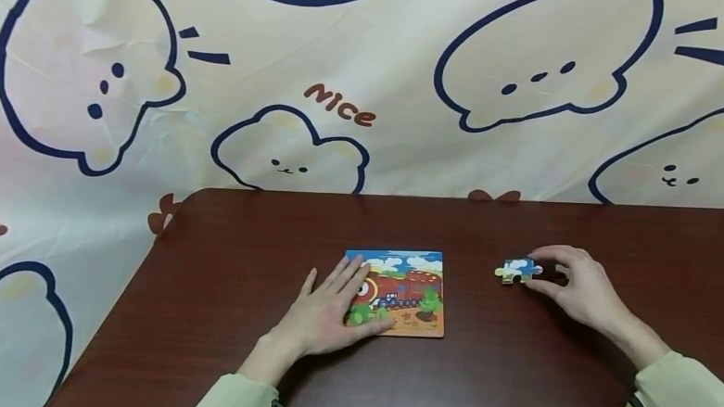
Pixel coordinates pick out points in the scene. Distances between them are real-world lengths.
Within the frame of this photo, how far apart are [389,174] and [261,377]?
1.262ft

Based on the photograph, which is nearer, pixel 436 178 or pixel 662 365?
pixel 662 365

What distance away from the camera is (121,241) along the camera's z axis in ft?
2.124

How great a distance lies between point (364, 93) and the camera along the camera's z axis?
1.895 ft

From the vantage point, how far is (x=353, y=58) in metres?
0.542

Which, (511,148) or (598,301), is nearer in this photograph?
(598,301)

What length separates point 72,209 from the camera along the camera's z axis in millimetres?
548

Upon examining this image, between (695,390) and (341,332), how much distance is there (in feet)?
1.175

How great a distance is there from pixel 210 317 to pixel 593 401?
48.9 centimetres

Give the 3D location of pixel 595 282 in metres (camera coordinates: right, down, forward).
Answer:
(0.274, 0.102, 0.517)

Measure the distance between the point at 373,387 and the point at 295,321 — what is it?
0.417ft

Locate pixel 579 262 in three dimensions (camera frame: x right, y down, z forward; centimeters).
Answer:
(26.7, 7.9, 53.7)

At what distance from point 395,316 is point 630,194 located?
431 millimetres

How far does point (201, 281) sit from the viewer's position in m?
0.671

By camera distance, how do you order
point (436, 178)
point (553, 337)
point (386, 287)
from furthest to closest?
point (436, 178) → point (386, 287) → point (553, 337)

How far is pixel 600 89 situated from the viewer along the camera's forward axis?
1.869 ft

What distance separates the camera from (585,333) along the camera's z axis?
57.1 centimetres

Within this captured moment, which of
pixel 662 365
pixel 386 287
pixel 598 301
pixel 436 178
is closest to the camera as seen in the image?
pixel 662 365

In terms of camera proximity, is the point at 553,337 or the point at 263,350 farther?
the point at 553,337

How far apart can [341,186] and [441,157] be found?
0.614 feet

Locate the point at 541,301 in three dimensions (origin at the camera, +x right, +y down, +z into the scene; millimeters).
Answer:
(245, 147, 605)

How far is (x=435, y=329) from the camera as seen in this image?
0.584m

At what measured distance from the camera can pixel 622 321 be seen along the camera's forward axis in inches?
18.89
